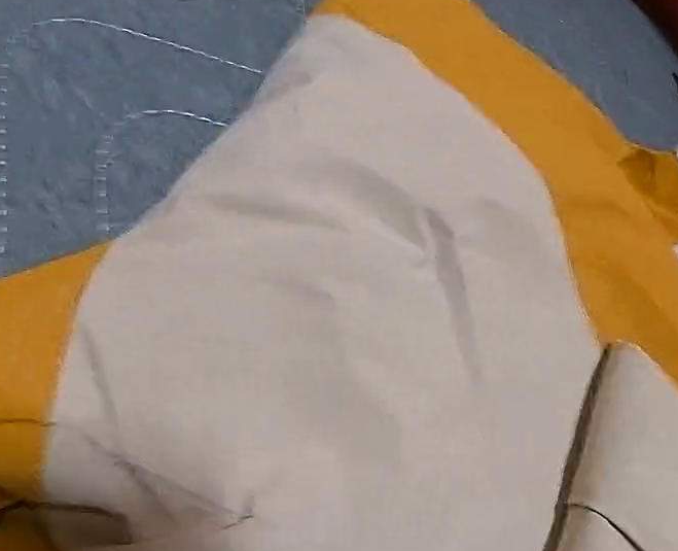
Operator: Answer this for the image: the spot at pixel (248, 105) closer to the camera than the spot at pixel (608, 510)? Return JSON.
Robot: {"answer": false}
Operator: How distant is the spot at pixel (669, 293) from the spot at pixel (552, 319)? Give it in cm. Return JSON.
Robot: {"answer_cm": 7.6}
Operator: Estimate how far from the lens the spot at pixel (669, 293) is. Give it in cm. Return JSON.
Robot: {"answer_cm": 25.1}
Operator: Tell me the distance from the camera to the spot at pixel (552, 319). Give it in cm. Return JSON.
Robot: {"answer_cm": 21.9}
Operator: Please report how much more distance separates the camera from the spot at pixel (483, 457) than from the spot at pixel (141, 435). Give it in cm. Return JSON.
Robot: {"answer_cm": 5.4}
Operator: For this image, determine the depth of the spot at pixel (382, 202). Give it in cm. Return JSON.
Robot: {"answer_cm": 19.1}
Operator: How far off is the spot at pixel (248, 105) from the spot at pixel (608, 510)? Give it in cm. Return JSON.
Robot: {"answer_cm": 19.0}
